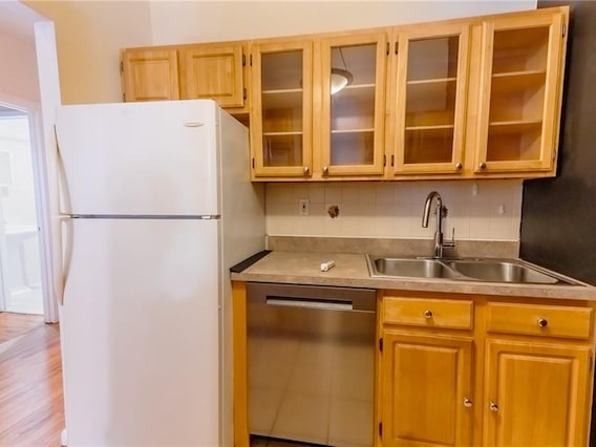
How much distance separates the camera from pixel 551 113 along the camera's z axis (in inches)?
57.1

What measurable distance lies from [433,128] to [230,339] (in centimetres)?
150

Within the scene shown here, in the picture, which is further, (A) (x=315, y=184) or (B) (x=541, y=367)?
(A) (x=315, y=184)

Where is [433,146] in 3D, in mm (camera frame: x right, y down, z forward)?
(729, -413, 1644)

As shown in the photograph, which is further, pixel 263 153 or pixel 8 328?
pixel 8 328

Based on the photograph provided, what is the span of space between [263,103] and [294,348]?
1.34 metres

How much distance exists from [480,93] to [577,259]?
0.88 metres

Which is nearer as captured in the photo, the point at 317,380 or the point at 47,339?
the point at 317,380

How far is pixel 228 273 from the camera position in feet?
4.78

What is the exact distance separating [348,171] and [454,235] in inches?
31.7

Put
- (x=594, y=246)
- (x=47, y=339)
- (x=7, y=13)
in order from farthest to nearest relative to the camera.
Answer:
(x=47, y=339), (x=7, y=13), (x=594, y=246)

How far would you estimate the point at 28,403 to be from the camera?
1931 millimetres

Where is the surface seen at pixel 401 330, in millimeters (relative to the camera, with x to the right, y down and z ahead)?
(469, 482, 1391)

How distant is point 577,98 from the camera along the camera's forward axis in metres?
1.37

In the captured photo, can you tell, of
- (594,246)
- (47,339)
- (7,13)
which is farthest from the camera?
(47,339)

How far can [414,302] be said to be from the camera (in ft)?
4.48

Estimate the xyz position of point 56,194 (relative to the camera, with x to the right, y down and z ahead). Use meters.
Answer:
(-1.07, -0.13, 1.39)

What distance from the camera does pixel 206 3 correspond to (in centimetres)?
208

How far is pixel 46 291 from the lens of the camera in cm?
313

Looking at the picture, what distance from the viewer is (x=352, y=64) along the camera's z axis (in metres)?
1.67

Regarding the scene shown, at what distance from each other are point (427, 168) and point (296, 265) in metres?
0.86

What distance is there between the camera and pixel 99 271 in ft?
4.55

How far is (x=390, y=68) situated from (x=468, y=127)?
50 centimetres
